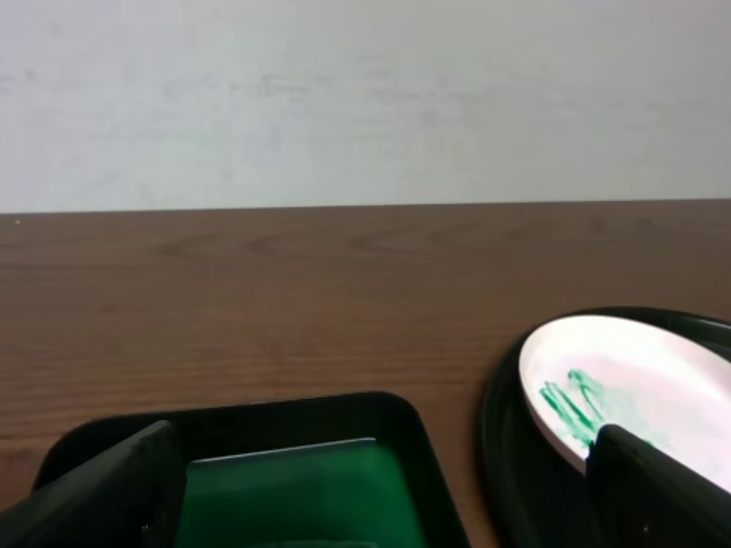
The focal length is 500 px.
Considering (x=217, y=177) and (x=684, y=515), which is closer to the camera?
(x=684, y=515)

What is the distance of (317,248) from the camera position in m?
0.54

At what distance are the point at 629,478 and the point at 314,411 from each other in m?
0.23

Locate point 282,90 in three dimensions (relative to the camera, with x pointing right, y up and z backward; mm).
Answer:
(-94, 209, -568)

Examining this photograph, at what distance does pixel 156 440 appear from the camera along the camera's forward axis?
0.09 m

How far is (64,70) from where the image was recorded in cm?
51.1

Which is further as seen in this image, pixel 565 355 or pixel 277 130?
pixel 277 130

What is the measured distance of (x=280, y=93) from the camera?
0.57m

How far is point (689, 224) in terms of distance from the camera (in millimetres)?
694

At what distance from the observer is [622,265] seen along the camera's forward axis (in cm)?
56.5

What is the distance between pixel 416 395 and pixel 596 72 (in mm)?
535

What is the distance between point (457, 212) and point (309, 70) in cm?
26.0

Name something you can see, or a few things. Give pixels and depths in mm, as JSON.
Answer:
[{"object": "green rectangular tray", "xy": [291, 411], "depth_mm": 292}, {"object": "back plate", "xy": [689, 404], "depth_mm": 353}, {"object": "pale wall", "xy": [384, 92], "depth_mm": 596}]

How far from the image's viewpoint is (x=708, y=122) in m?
0.72

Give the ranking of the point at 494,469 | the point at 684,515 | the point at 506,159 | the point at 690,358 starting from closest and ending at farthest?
the point at 684,515
the point at 494,469
the point at 690,358
the point at 506,159

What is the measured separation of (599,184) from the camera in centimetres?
73.9

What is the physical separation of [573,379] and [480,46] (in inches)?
16.67

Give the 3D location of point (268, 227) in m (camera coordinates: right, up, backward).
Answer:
(-0.111, 0.054, -0.580)
